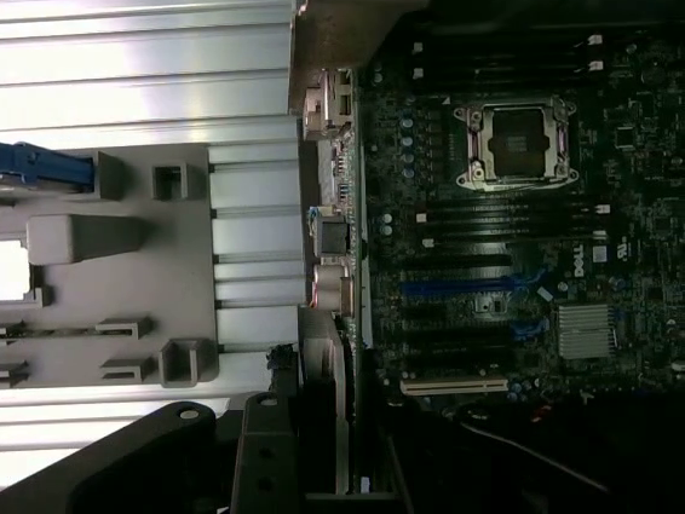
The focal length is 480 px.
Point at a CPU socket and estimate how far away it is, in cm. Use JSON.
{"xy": [517, 136], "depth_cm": 39.0}
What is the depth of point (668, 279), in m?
0.395
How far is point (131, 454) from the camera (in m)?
0.085
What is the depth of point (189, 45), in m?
0.411
